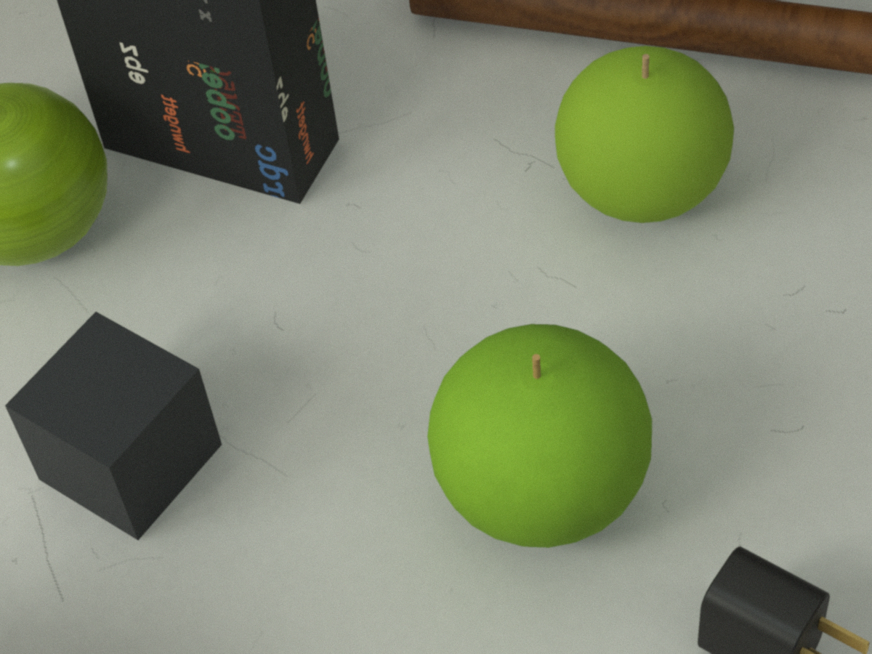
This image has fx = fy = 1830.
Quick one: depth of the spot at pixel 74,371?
Approx. 0.631 m.

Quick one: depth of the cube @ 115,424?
Approx. 0.616 m.

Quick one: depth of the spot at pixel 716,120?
Approx. 0.676 m.

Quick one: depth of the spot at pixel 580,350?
Approx. 0.598 m.

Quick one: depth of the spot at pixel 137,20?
Approx. 0.682 m.

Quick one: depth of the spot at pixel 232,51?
Approx. 0.673 m.

